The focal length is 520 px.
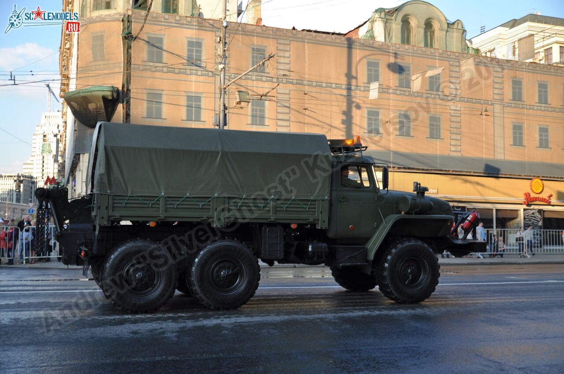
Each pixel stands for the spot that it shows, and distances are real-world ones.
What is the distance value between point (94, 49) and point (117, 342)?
27.4 meters

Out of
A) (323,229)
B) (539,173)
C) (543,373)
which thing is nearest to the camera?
(543,373)

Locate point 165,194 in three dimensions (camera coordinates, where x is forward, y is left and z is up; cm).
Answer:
(850, 192, -12)

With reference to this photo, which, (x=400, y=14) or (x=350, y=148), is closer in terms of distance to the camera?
(x=350, y=148)

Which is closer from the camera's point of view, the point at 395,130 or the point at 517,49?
the point at 395,130

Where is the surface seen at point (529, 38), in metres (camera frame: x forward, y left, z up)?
(39.03, -18.69, 11.20)

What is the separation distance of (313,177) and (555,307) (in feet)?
16.5

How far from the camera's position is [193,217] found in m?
8.63

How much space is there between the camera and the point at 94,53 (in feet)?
99.1

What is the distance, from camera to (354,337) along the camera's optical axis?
267 inches

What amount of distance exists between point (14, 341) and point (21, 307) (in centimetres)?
246

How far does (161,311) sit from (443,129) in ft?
98.4

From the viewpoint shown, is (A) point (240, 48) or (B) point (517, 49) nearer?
(A) point (240, 48)

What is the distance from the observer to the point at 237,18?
37.5 meters

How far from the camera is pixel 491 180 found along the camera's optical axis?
35.2 m

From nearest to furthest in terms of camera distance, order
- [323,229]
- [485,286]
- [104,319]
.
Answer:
[104,319] < [323,229] < [485,286]

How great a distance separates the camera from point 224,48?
22.0 metres

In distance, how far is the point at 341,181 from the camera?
384 inches

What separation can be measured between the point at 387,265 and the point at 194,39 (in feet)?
79.7

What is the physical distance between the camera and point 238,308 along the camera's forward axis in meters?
8.79

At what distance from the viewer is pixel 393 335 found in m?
6.93

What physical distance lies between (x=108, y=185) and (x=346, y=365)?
481cm

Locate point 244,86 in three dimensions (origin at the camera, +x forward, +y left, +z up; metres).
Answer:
(30.66, 2.24, 5.97)
